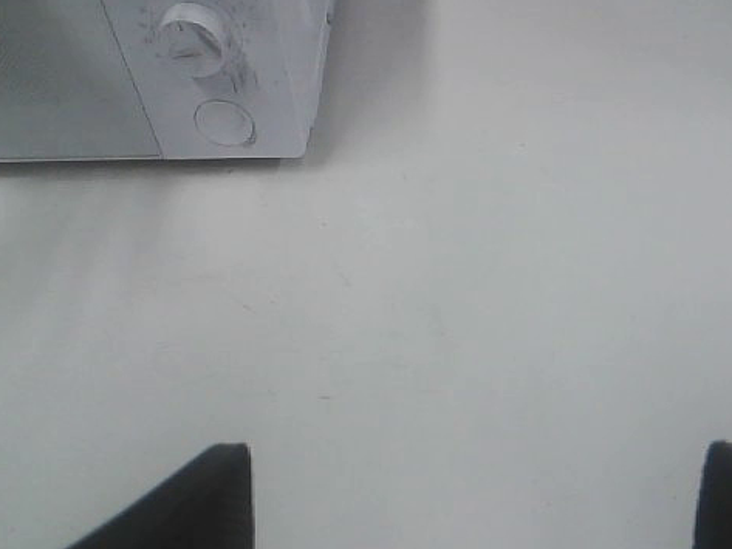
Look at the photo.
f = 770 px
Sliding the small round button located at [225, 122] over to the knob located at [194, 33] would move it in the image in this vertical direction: up.
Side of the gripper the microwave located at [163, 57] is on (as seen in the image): left
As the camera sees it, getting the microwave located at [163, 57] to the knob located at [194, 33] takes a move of 2.9 cm to the right, 0.4 cm up and 3.0 cm back.
